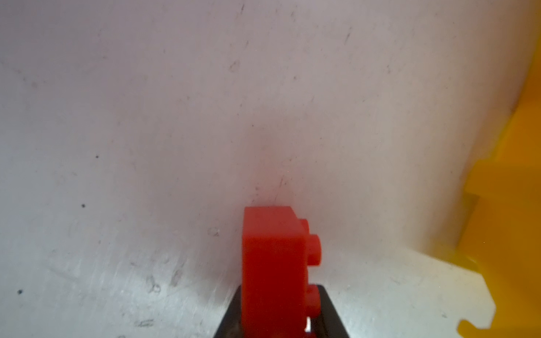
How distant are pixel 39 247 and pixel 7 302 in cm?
2.5

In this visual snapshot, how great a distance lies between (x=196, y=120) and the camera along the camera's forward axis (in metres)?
0.099

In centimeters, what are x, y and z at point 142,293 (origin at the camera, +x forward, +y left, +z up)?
(10.8, 5.4, -4.9)

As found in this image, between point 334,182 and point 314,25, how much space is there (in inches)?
2.37

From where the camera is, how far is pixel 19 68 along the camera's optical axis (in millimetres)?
94

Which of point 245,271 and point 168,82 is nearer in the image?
point 245,271

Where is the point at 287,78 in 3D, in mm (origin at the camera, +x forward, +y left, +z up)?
(98, -7, 34)

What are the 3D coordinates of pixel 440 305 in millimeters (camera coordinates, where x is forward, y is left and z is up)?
(114, -79, -60)

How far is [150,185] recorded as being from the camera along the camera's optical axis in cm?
10.2

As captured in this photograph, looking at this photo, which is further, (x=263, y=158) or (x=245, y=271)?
(x=263, y=158)

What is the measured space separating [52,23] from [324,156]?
0.114 metres

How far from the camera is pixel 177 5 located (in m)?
0.093

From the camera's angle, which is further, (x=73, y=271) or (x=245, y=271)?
(x=73, y=271)

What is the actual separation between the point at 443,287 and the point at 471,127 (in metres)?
0.069

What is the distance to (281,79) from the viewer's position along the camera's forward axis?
9.8 cm

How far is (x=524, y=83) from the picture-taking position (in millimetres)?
100

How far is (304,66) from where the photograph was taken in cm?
9.7

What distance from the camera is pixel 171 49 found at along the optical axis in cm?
9.5

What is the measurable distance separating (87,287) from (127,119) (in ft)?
0.220

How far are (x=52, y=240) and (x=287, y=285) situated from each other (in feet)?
0.317

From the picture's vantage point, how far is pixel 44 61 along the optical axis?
94mm
